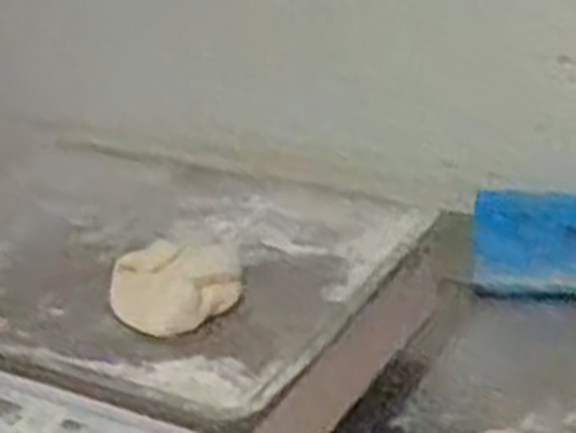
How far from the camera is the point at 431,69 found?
87.3 centimetres

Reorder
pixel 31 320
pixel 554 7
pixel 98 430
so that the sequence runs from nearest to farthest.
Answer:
pixel 98 430, pixel 31 320, pixel 554 7

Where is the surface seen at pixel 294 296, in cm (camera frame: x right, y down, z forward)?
(0.4, 4.6, 63.9)

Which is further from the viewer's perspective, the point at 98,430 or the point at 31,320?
the point at 31,320

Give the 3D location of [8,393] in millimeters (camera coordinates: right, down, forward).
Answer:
(-149, 94, 594)

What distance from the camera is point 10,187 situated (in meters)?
0.82

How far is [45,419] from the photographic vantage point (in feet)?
1.90

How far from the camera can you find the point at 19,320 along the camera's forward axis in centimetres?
64.7

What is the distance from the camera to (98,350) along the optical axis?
0.60 metres

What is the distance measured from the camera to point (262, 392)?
1.806 ft

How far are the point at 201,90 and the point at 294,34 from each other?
8.4 cm

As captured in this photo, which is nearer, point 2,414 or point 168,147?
point 2,414

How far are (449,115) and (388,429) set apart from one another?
0.30m

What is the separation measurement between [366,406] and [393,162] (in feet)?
0.88

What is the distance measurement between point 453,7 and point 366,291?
320 mm

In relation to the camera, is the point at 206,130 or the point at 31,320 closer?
the point at 31,320

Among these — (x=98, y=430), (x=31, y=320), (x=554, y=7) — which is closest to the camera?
(x=98, y=430)

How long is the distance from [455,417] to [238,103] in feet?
1.00

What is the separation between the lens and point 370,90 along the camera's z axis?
0.88m

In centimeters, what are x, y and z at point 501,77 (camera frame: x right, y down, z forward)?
(16.6, -10.8, 87.1)

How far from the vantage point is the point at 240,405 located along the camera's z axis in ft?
1.80

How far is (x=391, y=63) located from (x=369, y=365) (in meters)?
0.31

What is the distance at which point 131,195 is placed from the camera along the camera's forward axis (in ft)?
2.81
